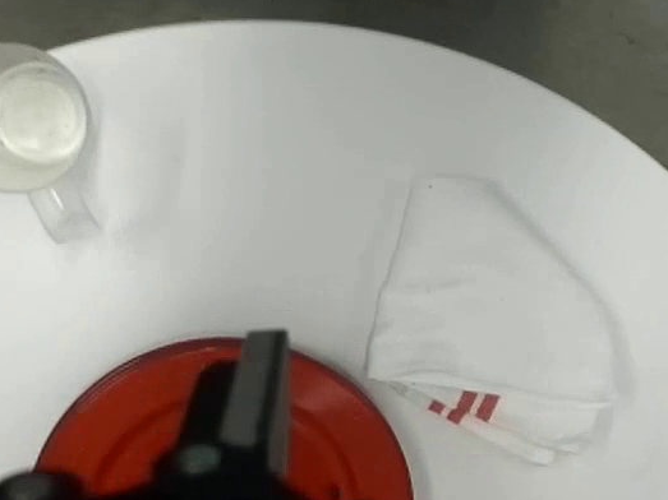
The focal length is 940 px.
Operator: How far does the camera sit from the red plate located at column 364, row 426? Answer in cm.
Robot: 64.0 cm
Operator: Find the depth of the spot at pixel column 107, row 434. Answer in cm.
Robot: 61.4 cm
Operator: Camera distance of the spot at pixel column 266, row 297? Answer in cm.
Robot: 65.1 cm
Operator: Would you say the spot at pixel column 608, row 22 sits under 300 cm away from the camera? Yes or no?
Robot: Yes
